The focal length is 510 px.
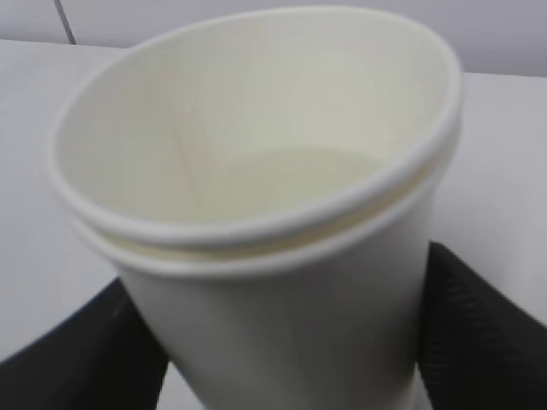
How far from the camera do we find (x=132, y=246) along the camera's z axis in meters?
0.072

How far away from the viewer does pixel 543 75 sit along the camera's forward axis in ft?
0.882

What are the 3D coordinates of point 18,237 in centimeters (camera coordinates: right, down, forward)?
(-10.5, 1.3, 22.0)

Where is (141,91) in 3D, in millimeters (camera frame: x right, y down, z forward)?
(-28, -24, 110)

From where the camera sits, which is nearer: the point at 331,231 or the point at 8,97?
the point at 331,231

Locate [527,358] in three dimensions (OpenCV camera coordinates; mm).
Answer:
(36, 22, 74)

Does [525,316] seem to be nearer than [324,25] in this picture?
Yes

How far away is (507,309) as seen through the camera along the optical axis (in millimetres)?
88

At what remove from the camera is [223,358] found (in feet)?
0.280

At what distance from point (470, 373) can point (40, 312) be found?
0.148 metres

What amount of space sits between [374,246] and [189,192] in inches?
2.43

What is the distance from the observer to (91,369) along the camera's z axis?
0.076 metres

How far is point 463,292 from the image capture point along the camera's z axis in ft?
0.307

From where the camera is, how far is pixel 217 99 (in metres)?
0.120

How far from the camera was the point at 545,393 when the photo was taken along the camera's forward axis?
6.5cm

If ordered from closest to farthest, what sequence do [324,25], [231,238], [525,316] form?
[231,238] < [525,316] < [324,25]

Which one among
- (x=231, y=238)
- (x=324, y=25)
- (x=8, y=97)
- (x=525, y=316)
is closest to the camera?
(x=231, y=238)

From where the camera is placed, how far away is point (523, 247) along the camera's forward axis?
0.165 meters

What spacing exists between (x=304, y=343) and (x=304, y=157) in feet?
0.184

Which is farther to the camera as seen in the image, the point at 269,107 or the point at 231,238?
the point at 269,107

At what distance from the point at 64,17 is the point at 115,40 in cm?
5.1
